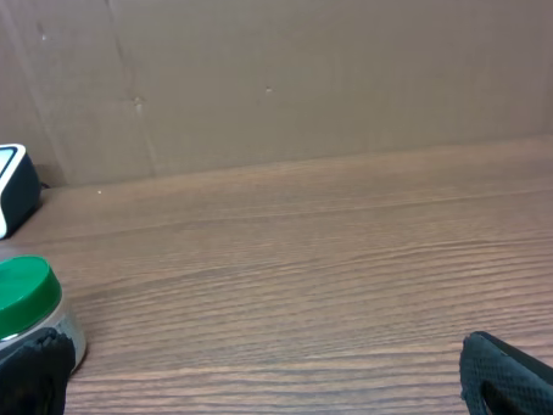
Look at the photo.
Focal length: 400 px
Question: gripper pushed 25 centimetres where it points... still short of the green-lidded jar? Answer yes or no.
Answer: no

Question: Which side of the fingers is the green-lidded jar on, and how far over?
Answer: 17.6 centimetres left or so.

